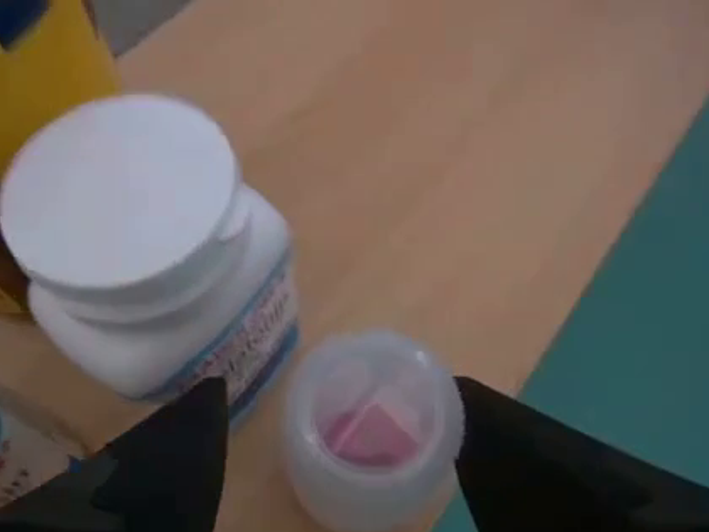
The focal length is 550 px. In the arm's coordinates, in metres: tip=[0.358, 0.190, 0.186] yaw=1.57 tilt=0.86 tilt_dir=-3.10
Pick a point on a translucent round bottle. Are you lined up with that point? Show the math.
Translucent round bottle: at (372, 428)
Going straight down, the gripper lands at: (338, 404)
Error right in the picture ≈ 0.005 m
Error up in the picture ≈ -0.007 m
Picture right, in the arm's axes = (cos(yaw), sin(yaw)) = (cos(1.57), sin(1.57)) = (0.001, 1.000)
Picture up, in the arm's axes = (-sin(yaw), cos(yaw)) = (-1.000, 0.001)
Move = error right · picture right + error up · picture up = 0.005 · (0.001, 1.000) + (-0.007) · (-1.000, 0.001) = (0.007, 0.005) m
Target = tip + move = (0.358, 0.190) + (0.007, 0.005) = (0.365, 0.195) m
Length of the move = √(0.007² + 0.005²) = 0.009 m
Lined up (within 0.02 m)? 0.009 < 0.02, so yes
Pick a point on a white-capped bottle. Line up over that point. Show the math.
White-capped bottle: at (140, 254)
Going straight down, the gripper lands at: (338, 404)
Error right in the picture ≈ -0.031 m
Error up in the picture ≈ 0.012 m
Picture right, in the arm's axes = (cos(yaw), sin(yaw)) = (cos(1.57), sin(1.57)) = (0.001, 1.000)
Picture up, in the arm's axes = (-sin(yaw), cos(yaw)) = (-1.000, 0.001)
Move = error right · picture right + error up · picture up = -0.031 · (0.001, 1.000) + 0.012 · (-1.000, 0.001) = (-0.012, -0.031) m
Target = tip + move = (0.358, 0.190) + (-0.012, -0.031) = (0.346, 0.159) m
Length of the move = √((-0.012)² + (-0.031)²) = 0.033 m
Lined up before the move (within 0.02 m)? 0.033 ≥ 0.02, so no
